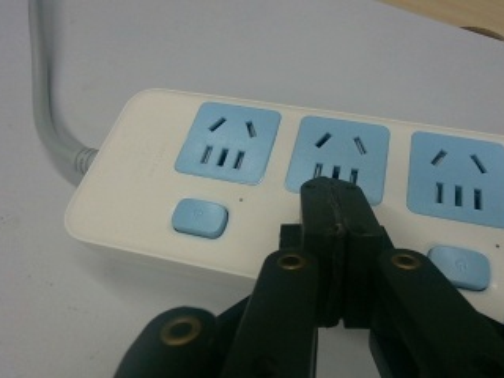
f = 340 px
Physically, the blue button at (199, 216) is about 18 mm in length.
Judging by eye, the power strip is 118 mm from the camera.
Side to side, the width of the blue button at (199, 216) is about 12 mm.
In camera coordinates, the blue button at (199, 216) has a depth of 114 mm.
